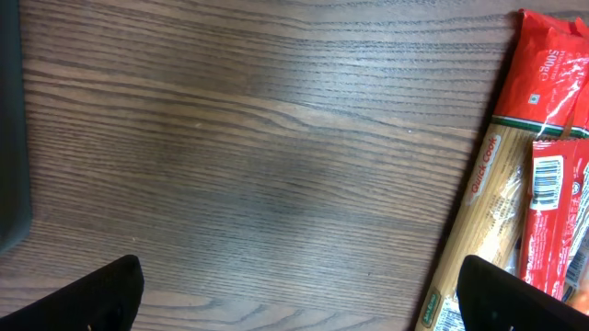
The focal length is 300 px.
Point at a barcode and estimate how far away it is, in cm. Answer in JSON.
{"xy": [547, 178], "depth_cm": 17.3}
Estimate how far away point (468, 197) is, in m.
0.209
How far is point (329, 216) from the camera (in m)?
0.223
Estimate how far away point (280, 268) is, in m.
0.234
